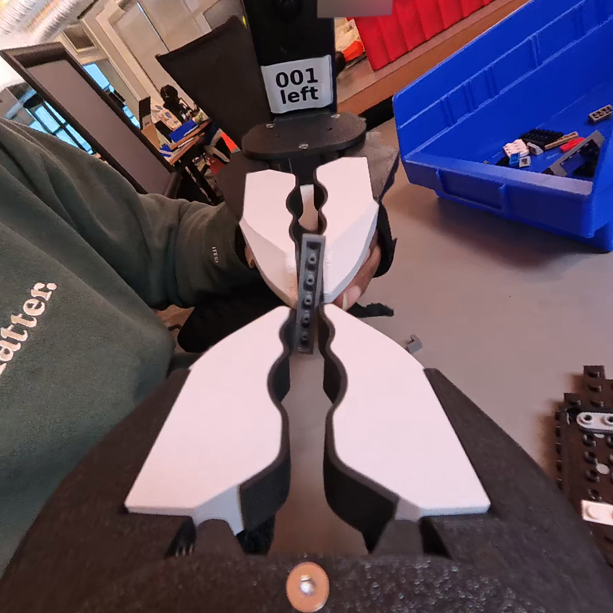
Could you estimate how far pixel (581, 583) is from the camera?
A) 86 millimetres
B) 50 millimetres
B) 50 millimetres
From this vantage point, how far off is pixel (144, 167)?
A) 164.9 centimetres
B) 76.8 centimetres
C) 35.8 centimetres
B) 76.8 centimetres
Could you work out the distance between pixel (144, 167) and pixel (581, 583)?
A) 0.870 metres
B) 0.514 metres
A) 0.870 metres
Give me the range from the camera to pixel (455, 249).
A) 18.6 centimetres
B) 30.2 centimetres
B) 30.2 centimetres
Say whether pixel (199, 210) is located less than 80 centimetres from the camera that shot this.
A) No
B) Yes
B) Yes
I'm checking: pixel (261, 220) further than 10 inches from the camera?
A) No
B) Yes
A) No
